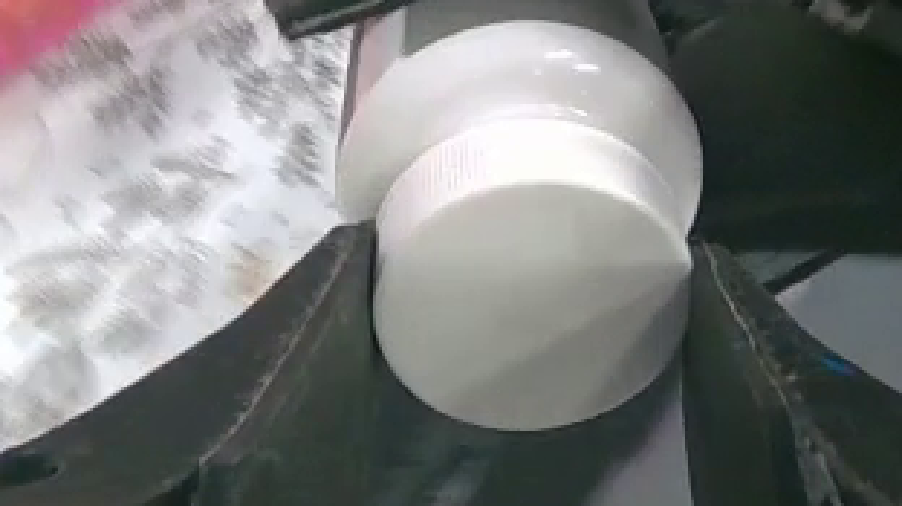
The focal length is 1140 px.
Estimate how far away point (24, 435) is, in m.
0.26
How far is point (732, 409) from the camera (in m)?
0.11
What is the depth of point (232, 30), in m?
0.30
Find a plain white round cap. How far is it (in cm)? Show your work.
Pixel: (530, 264)
Edge pixels: (377, 274), (689, 274)
Size in the image = 689 − 377 = 312 px
Physical size ≈ 3.6 cm
Depth = focal length × physical size ÷ size in the image = 1140 × 3.6 ÷ 312 = 13.2 cm
